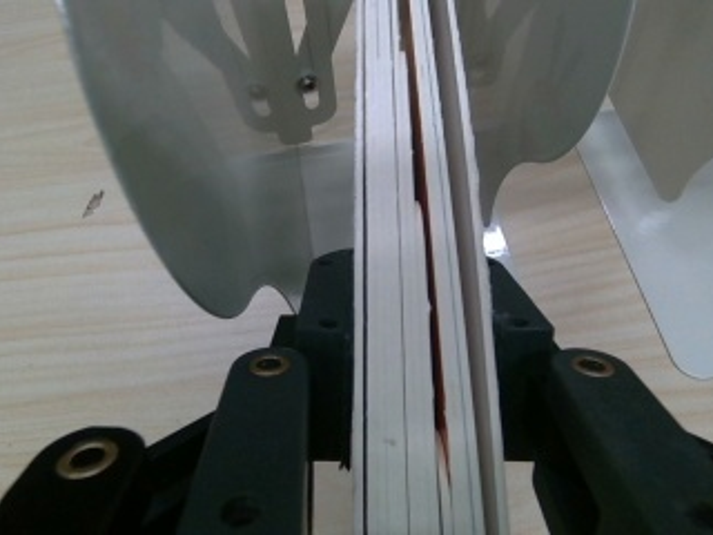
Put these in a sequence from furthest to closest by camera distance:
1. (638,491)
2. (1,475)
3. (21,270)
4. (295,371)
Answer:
(21,270), (1,475), (295,371), (638,491)

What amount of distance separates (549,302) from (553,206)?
0.05 metres

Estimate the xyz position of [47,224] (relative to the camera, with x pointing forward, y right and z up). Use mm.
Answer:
(231, -147, 21)

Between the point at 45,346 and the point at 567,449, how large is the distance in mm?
211

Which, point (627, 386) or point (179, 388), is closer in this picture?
point (627, 386)

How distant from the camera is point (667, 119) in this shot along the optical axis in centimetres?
18.6

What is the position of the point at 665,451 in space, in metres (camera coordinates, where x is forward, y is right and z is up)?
(0.056, 0.036, -0.022)

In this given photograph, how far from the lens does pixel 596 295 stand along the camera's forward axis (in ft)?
0.66

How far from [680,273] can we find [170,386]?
0.22 m

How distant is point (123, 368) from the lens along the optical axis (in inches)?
7.82

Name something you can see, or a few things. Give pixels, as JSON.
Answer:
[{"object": "book", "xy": [393, 168]}]

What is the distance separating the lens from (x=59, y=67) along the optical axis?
0.899 ft

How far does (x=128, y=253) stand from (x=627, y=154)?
9.41 inches

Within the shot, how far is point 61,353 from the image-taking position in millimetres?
203

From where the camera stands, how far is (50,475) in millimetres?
57

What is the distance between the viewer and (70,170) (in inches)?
9.56

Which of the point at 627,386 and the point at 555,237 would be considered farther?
the point at 555,237

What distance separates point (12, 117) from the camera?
0.26 meters
